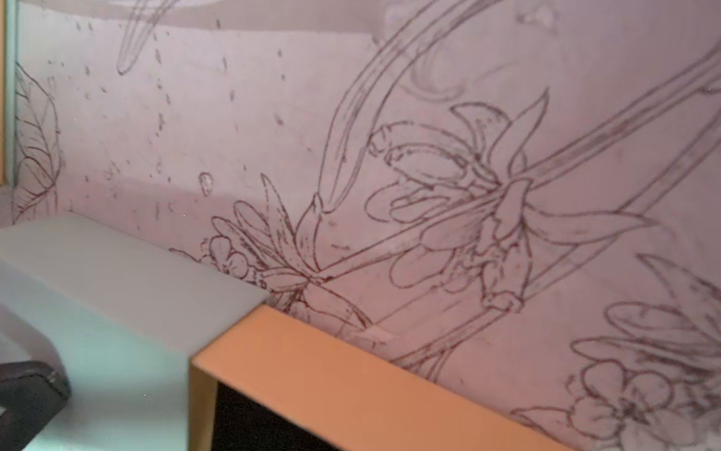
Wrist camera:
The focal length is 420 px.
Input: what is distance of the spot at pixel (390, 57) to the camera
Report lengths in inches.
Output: 3.6 in
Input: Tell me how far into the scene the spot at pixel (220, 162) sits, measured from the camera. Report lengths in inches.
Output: 4.5 in
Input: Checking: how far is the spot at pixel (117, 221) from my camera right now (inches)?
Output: 5.3 in
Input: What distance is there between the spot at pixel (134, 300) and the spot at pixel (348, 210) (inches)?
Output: 2.4 in
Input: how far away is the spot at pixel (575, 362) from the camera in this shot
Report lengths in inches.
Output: 3.7 in
